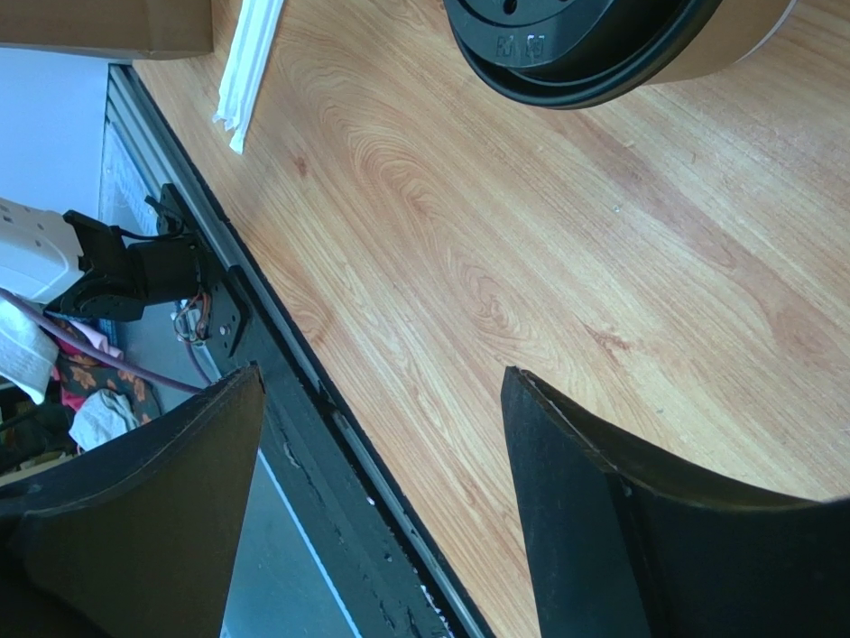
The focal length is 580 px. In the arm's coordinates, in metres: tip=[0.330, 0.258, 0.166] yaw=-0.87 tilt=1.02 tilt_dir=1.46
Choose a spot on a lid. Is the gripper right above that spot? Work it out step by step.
Lid: pixel (564, 45)
Spot straight below the gripper: (650, 296)
Gap right in the picture ≈ 0.020 m (measured parallel to the ground, though from here the point appears left of the landing spot)
Gap up in the picture ≈ 0.083 m
Picture right, in the arm's axes = (cos(yaw), sin(yaw)) = (cos(-0.87), sin(-0.87)) = (0.645, -0.764)
Picture up, in the arm's axes = (-sin(yaw), cos(yaw)) = (0.764, 0.645)
Move = gap right × picture right + gap up × picture up = 0.020 × (0.645, -0.764) + 0.083 × (0.764, 0.645) = (0.076, 0.038) m
Goal = tip + move = (0.330, 0.258) + (0.076, 0.038) = (0.406, 0.296) m
Length of the move = √(0.076² + 0.038²) = 0.085 m
Lined up (within 0.02 m)? 0.085 ≥ 0.02, so no
